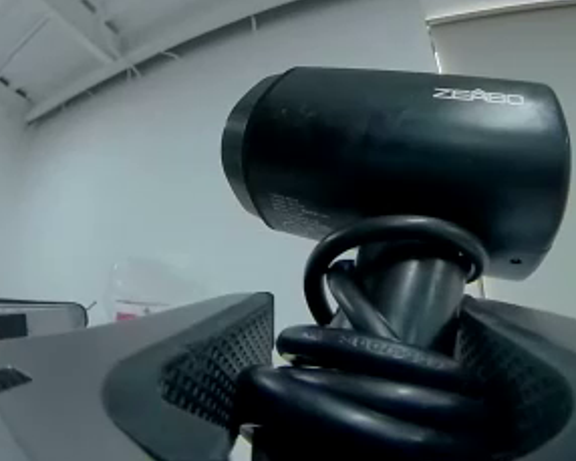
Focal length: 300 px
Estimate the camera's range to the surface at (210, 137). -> 153.4 centimeters.
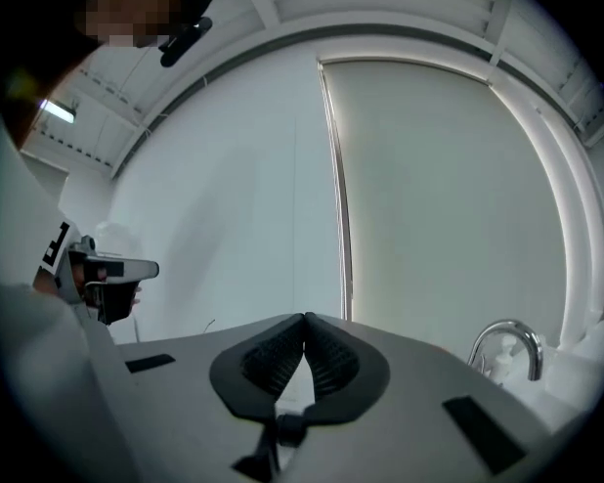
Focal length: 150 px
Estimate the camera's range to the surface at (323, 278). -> 29.4 centimeters.
